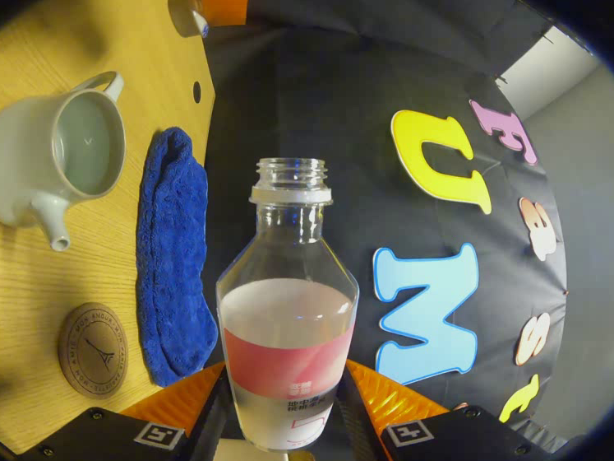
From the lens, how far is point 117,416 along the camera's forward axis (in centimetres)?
5.2

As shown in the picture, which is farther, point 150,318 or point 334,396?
point 150,318

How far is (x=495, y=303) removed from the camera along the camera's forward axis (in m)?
0.521

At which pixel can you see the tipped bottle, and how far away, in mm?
[287, 332], 85 mm

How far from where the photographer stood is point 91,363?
12.2 cm

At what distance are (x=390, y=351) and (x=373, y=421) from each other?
0.446m

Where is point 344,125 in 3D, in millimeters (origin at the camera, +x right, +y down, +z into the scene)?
(93, -278, 569)

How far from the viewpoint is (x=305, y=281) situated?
0.303 ft

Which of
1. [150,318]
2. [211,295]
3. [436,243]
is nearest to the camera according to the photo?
[150,318]

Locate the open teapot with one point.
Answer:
(42, 160)

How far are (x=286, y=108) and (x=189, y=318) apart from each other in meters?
0.532

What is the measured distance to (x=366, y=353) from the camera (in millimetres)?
448

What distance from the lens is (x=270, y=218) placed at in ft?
0.318

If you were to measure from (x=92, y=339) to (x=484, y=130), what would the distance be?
0.977 metres

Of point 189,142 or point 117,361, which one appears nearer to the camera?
point 117,361

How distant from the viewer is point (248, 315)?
8.7 cm

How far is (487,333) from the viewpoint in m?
0.497

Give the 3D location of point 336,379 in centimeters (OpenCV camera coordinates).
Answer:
(1.6, 7.9, 10.5)
